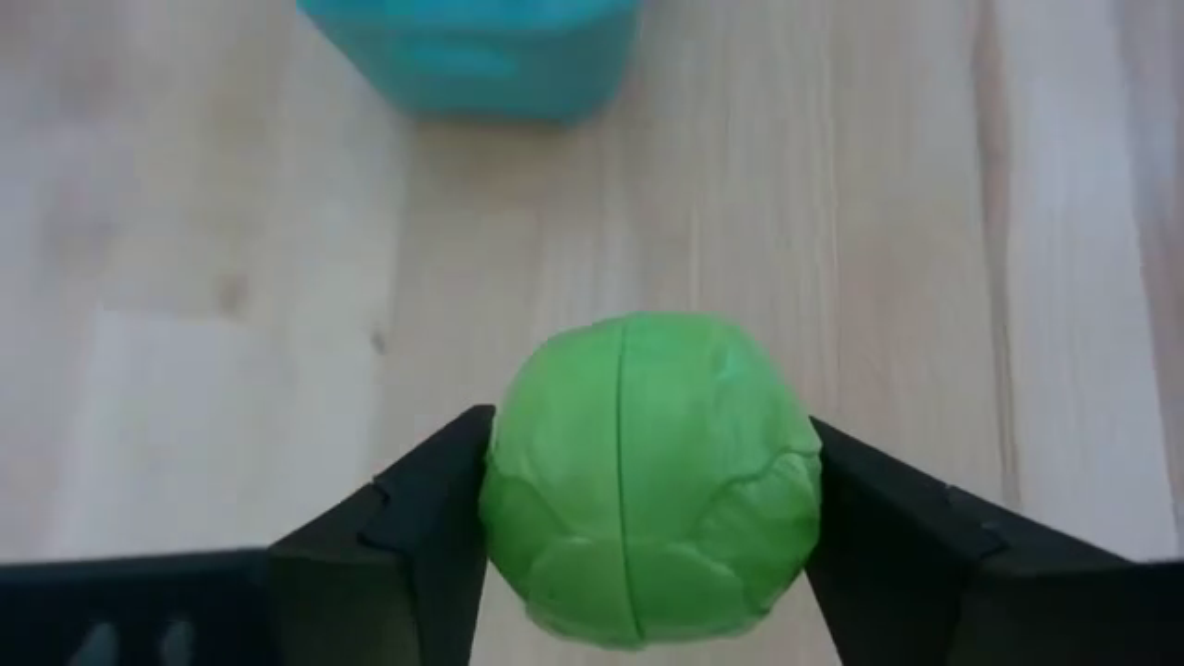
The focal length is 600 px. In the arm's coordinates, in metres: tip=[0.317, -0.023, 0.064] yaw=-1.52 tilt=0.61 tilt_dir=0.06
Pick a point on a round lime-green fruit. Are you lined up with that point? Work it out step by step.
Round lime-green fruit: pixel (646, 483)
Spot straight below the gripper: (652, 442)
Error right in the image ≈ -0.003 m
Error up in the image ≈ -0.008 m
Image right, in the arm's axes = (cos(yaw), sin(yaw)) = (cos(-1.52), sin(-1.52)) = (0.051, -0.999)
Image up, in the arm's axes = (-sin(yaw), cos(yaw)) = (0.999, 0.051)
Move = error right × image right + error up × image up = -0.003 × (0.051, -0.999) + (-0.008) × (0.999, 0.051) = (-0.008, 0.003) m
Target = tip + move = (0.317, -0.023) + (-0.008, 0.003) = (0.309, -0.020) m
Length of the move = √((-0.008)² + 0.003²) = 0.009 m
Lined up (within 0.02 m)? 0.009 < 0.02, so yes
